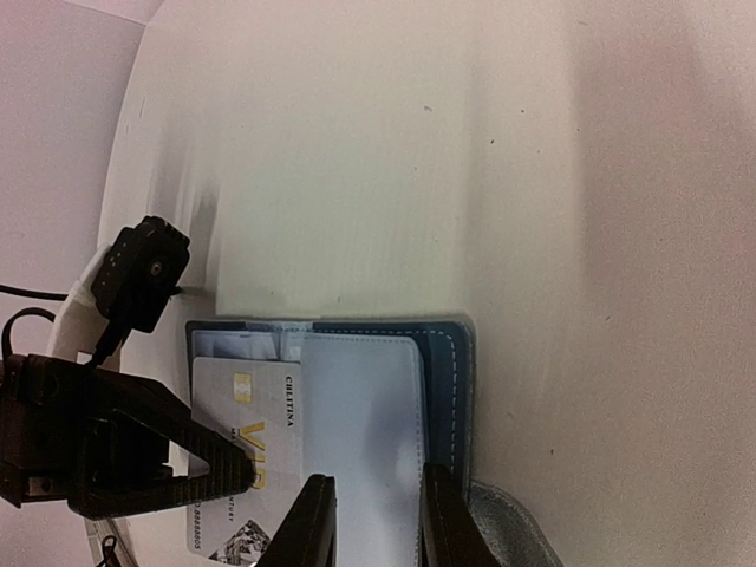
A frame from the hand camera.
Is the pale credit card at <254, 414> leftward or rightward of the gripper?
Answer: Left.
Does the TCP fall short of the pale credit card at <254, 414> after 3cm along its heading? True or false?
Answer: True.
